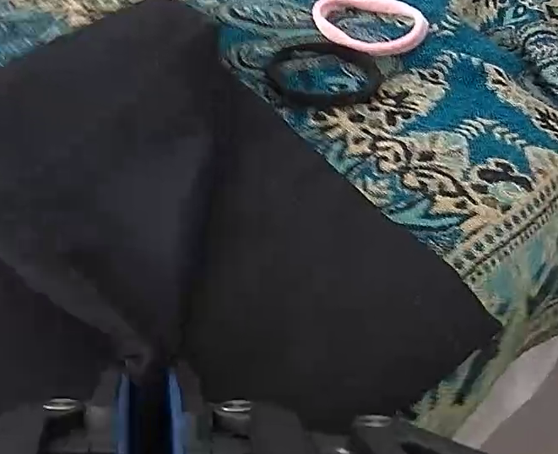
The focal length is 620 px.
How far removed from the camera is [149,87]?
24.9 centimetres

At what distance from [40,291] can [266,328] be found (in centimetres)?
6.2

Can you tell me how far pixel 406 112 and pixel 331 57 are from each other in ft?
0.147

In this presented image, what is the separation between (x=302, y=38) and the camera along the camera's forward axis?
0.282 metres

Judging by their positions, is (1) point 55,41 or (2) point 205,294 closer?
(2) point 205,294

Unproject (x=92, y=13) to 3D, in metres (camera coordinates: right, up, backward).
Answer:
(-0.094, 0.112, -0.305)

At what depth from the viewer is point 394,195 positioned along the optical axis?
8.68 inches

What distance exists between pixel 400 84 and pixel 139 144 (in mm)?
115

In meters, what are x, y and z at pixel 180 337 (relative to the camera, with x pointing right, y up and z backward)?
(-0.024, -0.027, -0.153)

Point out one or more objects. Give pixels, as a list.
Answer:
- black hair tie [326, 78]
- pink hair tie [372, 23]

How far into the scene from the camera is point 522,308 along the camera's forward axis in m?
0.211

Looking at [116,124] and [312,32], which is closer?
[116,124]

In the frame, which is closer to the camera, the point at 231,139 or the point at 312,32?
the point at 231,139

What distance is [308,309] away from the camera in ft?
0.563

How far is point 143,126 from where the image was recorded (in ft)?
0.769

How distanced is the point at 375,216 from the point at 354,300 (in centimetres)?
3.6

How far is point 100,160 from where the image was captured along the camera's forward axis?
0.729 feet

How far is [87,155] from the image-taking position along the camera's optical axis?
0.735 ft
